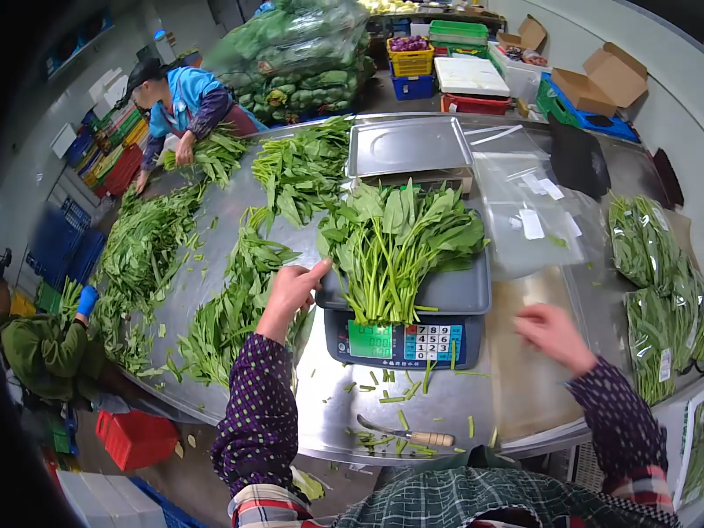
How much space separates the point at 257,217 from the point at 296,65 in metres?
1.679

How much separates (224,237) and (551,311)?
93.8 centimetres

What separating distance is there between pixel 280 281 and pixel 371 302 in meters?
0.152

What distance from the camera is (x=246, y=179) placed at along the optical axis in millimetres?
1067

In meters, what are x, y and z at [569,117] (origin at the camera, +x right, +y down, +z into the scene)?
(1.081, -0.766, 0.887)

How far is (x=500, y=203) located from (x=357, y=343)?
0.553m

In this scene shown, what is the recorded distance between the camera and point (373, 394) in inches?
21.04

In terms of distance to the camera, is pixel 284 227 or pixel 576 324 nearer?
pixel 576 324

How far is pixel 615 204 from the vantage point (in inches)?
22.02

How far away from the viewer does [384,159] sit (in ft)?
2.320

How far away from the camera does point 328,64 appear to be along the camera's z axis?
1.803 meters

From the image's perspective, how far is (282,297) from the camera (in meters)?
0.390

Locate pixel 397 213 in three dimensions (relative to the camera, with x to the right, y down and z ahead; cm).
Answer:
(8.4, -9.4, 49.7)

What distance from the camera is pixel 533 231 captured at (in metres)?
0.613

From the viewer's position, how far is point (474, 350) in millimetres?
491

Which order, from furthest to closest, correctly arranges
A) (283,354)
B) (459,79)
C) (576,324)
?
(459,79) → (576,324) → (283,354)

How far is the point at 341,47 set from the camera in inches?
64.99

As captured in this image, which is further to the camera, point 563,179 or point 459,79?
point 459,79

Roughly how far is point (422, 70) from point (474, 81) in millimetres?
1138

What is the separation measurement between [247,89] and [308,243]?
2.228 m

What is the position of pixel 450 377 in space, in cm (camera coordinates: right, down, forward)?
(20.3, 24.8, 51.8)

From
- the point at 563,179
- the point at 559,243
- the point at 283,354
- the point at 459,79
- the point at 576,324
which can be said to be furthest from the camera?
the point at 459,79

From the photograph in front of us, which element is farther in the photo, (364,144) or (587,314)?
(364,144)
